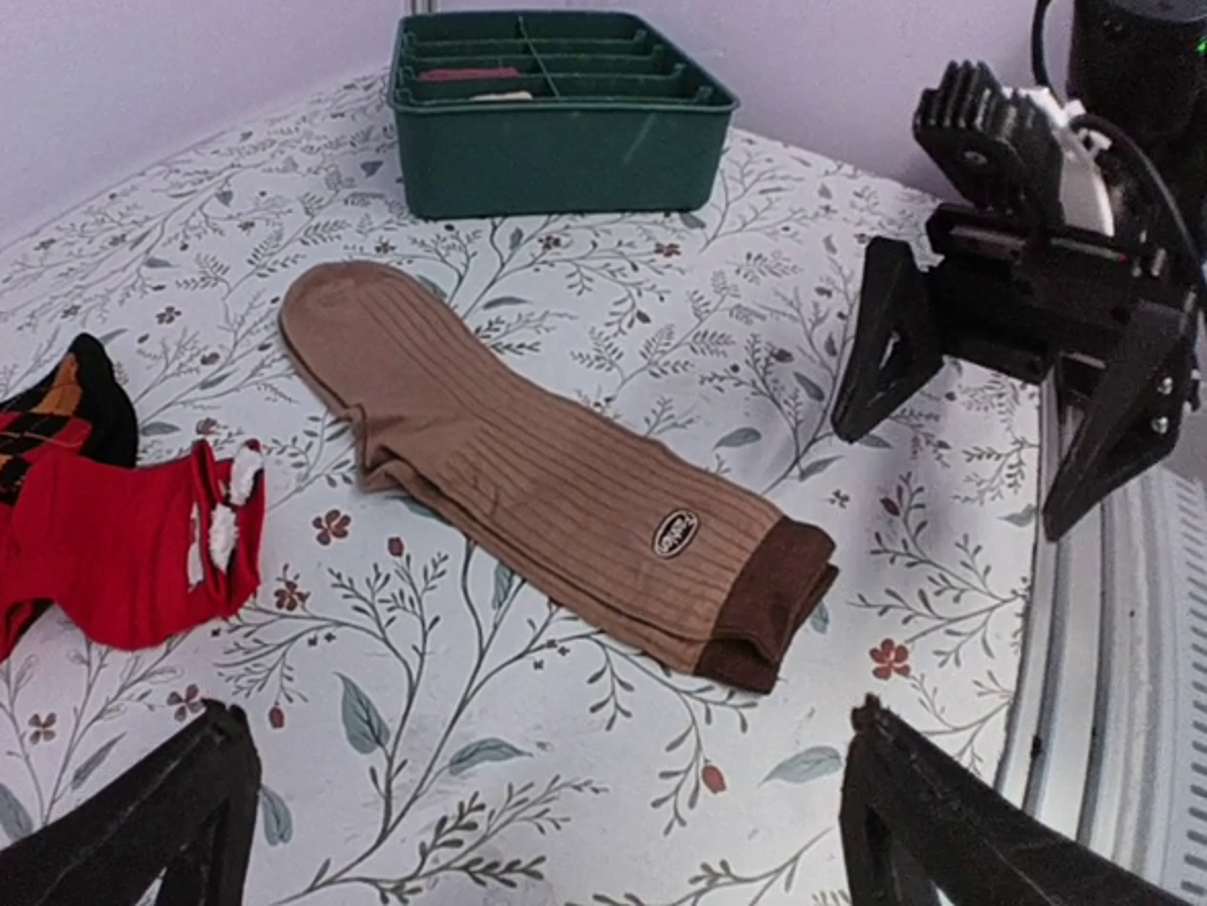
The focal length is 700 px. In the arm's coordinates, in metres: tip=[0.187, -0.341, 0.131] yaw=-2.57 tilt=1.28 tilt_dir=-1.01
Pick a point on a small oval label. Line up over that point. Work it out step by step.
Small oval label: pixel (677, 531)
Where the gripper would land: (527, 881)
Gap right in the image ~ 0.056 m
Gap up in the image ~ 0.132 m
Image right, in the arm's axes = (cos(yaw), sin(yaw)) = (cos(-2.57), sin(-2.57)) = (-0.841, -0.541)
Image up, in the arm's axes = (-sin(yaw), cos(yaw)) = (0.541, -0.841)
Move = gap right * image right + gap up * image up = 0.056 * (-0.841, -0.541) + 0.132 * (0.541, -0.841) = (0.024, -0.141) m
Target = tip + move = (0.187, -0.341) + (0.024, -0.141) = (0.211, -0.482) m
Distance to move = sqrt(0.024**2 + (-0.141)**2) = 0.143 m
Lined up before moving (within 0.02 m)? 0.143 >= 0.02, so no
